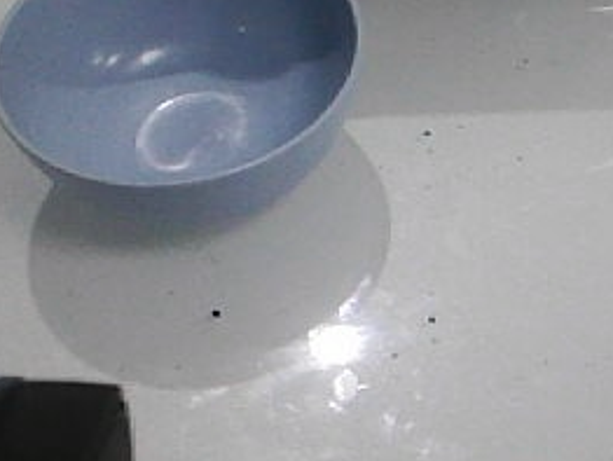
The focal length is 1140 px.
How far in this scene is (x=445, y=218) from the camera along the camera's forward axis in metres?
0.439

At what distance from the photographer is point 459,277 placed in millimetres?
422

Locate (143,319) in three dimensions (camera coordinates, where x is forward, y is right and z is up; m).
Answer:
(0.427, -0.058, -0.032)

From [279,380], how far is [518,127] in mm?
147

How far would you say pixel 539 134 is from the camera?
0.460 m

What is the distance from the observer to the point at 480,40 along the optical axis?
495mm

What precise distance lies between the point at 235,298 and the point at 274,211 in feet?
0.137

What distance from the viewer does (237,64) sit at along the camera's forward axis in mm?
489

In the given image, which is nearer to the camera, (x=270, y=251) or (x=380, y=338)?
(x=380, y=338)

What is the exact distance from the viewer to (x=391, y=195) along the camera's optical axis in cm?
44.9

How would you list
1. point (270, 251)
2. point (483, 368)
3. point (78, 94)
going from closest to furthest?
point (483, 368), point (270, 251), point (78, 94)

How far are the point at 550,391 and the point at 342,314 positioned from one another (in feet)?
0.263

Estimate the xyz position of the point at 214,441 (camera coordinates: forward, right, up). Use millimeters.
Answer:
(393, -31, -71)

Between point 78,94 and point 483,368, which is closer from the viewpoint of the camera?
point 483,368

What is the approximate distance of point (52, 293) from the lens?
438mm

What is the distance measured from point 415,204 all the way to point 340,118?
0.053 metres

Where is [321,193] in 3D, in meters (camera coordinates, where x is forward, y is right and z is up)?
(0.454, 0.006, 0.015)

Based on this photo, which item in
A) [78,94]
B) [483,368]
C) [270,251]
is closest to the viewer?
[483,368]

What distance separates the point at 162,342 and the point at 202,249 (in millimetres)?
42

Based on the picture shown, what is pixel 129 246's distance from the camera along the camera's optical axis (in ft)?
1.467

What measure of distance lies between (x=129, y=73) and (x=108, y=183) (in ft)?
0.357

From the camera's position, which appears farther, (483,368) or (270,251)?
(270,251)

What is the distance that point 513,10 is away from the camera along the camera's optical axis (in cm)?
50.5
